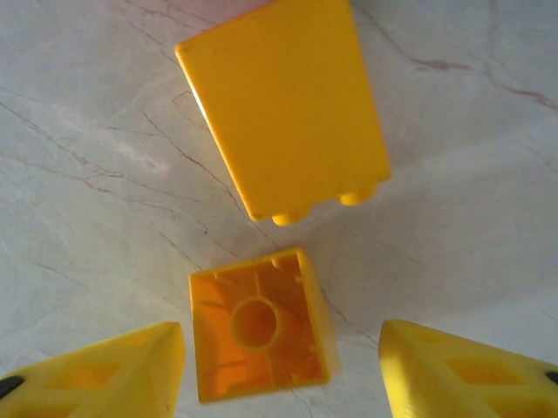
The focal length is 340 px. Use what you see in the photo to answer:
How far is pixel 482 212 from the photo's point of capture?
3.47 inches

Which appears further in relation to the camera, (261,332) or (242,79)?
(261,332)

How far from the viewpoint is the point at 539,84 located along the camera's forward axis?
7.4 cm

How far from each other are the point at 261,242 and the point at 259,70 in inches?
1.90

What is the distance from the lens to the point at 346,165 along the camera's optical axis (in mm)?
69

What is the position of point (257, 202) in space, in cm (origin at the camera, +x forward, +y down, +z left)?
(7.4, -0.2, 0.4)

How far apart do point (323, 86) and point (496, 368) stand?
65 millimetres

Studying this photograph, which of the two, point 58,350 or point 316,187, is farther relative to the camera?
point 58,350

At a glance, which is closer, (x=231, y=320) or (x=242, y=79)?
(x=242, y=79)

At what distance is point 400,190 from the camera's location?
8.7 centimetres

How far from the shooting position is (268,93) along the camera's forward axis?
0.06 metres

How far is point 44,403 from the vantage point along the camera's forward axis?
0.06 m

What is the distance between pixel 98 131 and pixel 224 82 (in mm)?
41

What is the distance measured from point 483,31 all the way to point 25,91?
10.4 cm

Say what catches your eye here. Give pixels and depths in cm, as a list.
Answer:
- small yellow brick (257,326): 9.2 cm
- large yellow brick (283,104): 6.5 cm

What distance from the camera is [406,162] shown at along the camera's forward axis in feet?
0.27

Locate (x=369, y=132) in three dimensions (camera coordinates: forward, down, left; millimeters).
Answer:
(66, -15, -18)

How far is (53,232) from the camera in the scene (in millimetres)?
98
